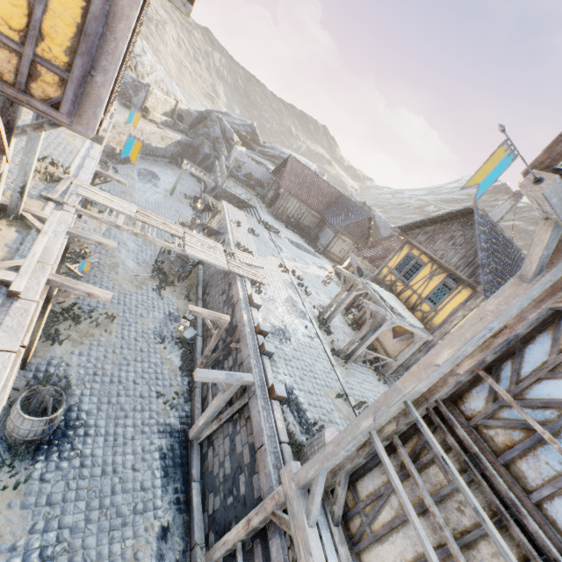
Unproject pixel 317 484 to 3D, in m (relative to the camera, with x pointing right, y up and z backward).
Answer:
(0.64, -3.60, -4.97)

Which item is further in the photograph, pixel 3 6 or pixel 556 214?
pixel 3 6

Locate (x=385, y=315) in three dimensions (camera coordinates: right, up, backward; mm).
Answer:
(4426, -1475, -11953)

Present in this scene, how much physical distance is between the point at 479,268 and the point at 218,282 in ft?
40.2

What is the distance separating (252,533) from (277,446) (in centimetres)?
169

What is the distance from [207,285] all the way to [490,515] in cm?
1430

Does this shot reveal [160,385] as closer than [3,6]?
No

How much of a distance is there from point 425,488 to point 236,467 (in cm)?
497

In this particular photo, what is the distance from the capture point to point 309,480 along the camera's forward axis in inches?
203

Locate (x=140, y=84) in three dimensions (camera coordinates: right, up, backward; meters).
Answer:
(-14.83, 20.65, -29.56)

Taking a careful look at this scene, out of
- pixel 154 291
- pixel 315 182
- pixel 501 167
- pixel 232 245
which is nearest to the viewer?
pixel 501 167

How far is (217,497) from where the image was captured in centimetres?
737

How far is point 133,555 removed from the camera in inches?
247

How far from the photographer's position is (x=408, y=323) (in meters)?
12.5

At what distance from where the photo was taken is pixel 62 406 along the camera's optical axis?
6.96 metres

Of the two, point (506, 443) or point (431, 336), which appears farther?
point (431, 336)

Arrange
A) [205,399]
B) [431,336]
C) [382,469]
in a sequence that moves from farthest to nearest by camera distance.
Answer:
[431,336]
[205,399]
[382,469]

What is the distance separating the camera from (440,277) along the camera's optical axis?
46.8ft

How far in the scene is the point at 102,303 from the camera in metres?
11.7

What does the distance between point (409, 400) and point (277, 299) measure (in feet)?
32.4

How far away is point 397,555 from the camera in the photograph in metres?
4.39

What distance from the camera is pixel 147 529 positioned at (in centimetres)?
678

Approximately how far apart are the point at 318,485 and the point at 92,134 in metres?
7.22
